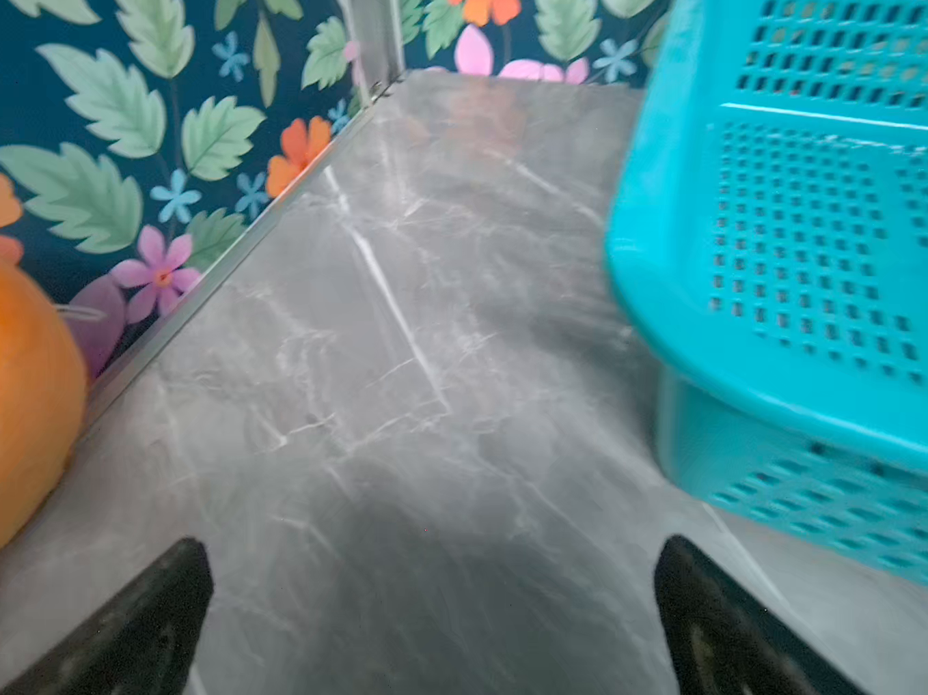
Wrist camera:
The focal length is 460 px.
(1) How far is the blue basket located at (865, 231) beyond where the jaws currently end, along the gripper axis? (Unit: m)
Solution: 0.167 meters
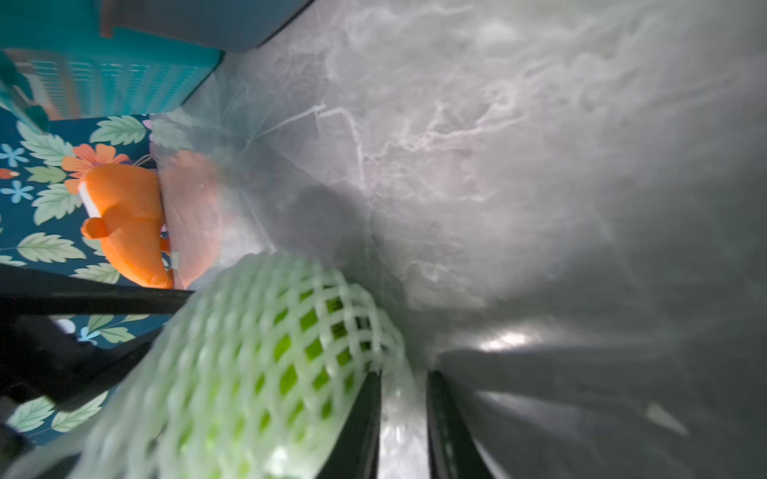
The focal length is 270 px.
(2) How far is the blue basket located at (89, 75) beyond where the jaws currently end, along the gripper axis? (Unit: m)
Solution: 0.137 meters
